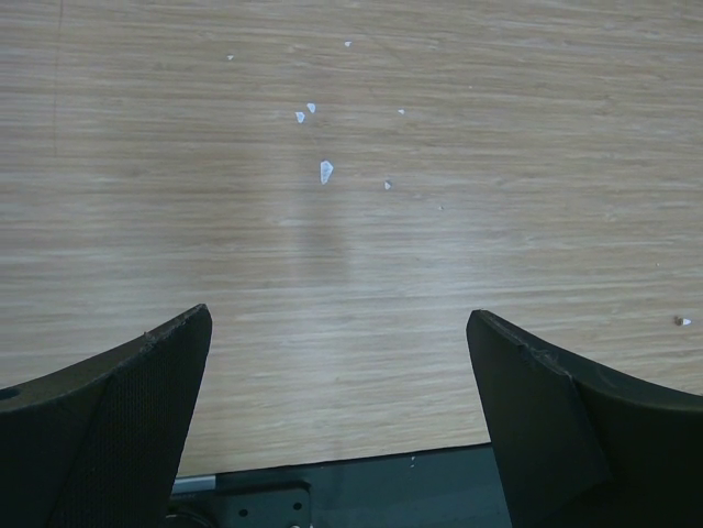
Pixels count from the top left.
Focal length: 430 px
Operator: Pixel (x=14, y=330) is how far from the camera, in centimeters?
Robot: 28 centimeters
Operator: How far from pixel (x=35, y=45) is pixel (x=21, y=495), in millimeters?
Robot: 304 millimeters
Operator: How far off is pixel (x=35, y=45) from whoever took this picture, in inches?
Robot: 10 inches
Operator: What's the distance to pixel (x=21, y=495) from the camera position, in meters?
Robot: 0.06 meters
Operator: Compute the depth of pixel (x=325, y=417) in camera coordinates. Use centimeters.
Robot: 33 centimeters
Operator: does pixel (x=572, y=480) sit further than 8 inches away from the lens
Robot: nope
